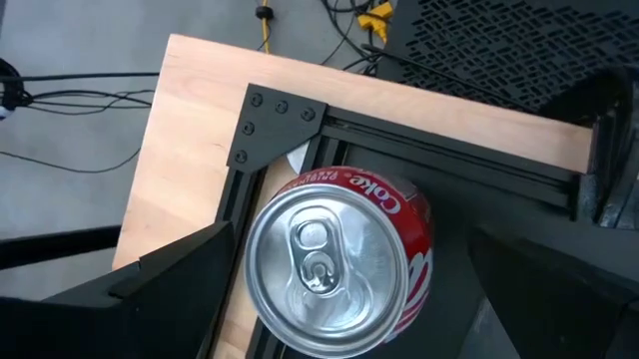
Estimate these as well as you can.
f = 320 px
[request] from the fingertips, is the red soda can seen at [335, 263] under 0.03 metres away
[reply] Yes.
